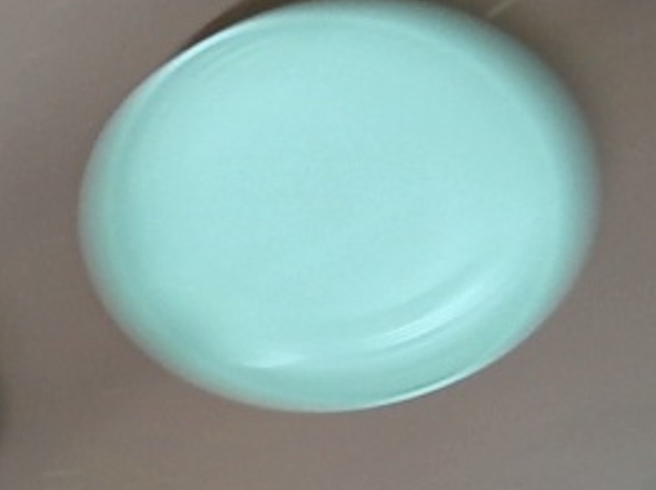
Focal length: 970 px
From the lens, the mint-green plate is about 41 centimetres away.
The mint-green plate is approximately 21 centimetres in width.
